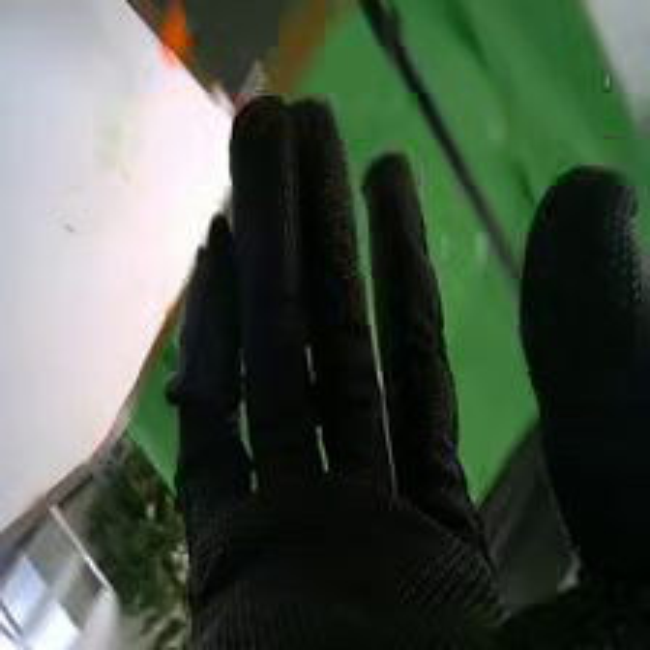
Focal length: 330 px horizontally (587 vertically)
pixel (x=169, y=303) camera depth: 1.3 feet
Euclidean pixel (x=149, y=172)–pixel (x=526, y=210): 4.8 feet
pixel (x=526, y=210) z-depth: 4.4 feet
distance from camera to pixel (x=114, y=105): 0.6 feet
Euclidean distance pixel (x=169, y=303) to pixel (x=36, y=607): 10.2 feet
